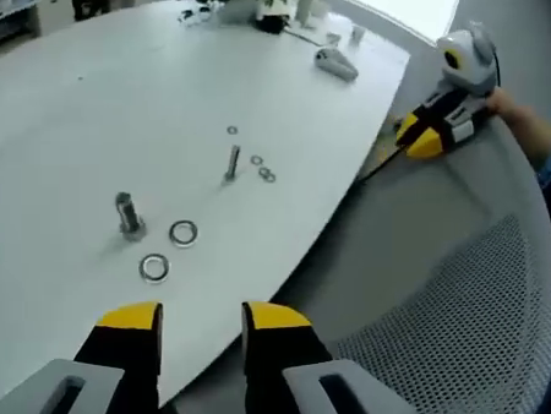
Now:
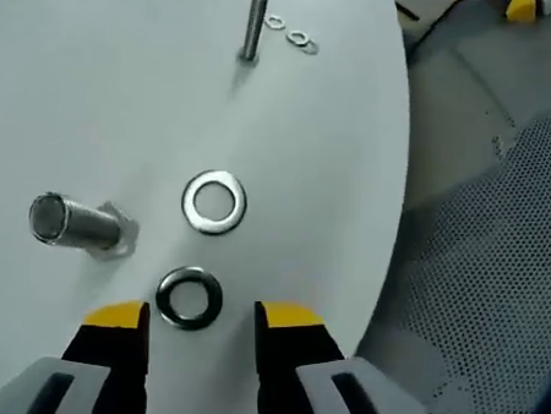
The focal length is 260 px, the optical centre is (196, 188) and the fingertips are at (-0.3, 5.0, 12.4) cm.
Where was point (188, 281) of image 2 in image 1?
[158, 257]
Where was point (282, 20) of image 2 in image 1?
[262, 160]
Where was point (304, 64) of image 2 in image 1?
[261, 188]
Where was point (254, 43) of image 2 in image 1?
[232, 171]
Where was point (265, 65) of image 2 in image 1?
[238, 183]
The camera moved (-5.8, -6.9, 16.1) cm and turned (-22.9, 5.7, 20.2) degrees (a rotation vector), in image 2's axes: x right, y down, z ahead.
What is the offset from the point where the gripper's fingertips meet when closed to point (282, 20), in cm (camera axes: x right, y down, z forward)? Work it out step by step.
In image 1: (262, 160)
Lens distortion: too large to triangulate
Depth ≈ 18.8 cm
Right of the camera ≈ 7.7 cm
Down from the camera ≈ -15.1 cm
Offset = (right, down, depth) − fingertips = (7.7, -15.1, 18.8) − (-0.3, 5.0, 12.4) = (8.0, -20.1, 6.4) cm
Would closing now pinch that exact spot? no
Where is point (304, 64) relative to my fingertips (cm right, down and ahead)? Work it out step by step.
In image 1: (261, 188)
Lens distortion: too large to triangulate
Depth ≈ 17.4 cm
Right of the camera ≈ 8.5 cm
Down from the camera ≈ -9.7 cm
Offset = (right, down, depth) − fingertips = (8.5, -9.7, 17.4) − (-0.3, 5.0, 12.4) = (8.8, -14.7, 5.0) cm
Would closing now pinch that exact spot? no
